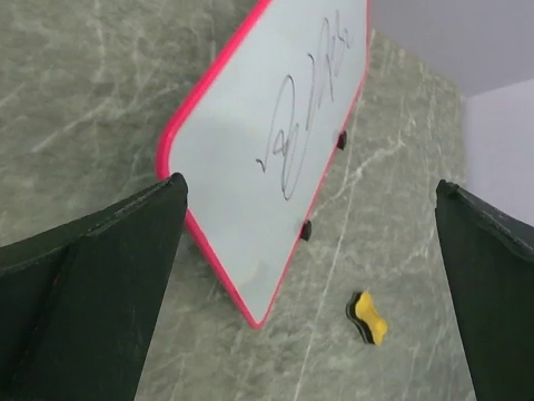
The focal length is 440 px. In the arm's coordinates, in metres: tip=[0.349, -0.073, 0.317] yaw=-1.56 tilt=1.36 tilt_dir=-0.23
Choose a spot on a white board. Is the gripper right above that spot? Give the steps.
White board: at (250, 139)
Where the gripper would land: (35, 251)
Gap right in the picture ≈ 0.083 m
Gap up in the picture ≈ 0.079 m
Picture right, in the arm's axes = (cos(yaw), sin(yaw)) = (cos(-1.56), sin(-1.56)) = (0.011, -1.000)
Picture up, in the arm's axes = (-sin(yaw), cos(yaw)) = (1.000, 0.011)
Move = gap right × picture right + gap up × picture up = 0.083 × (0.011, -1.000) + 0.079 × (1.000, 0.011) = (0.080, -0.082) m
Goal = tip + move = (0.349, -0.073) + (0.080, -0.082) = (0.429, -0.155) m
Distance to move = √(0.080² + (-0.082)²) = 0.115 m
Lined up (within 0.02 m)? 0.115 ≥ 0.02, so no
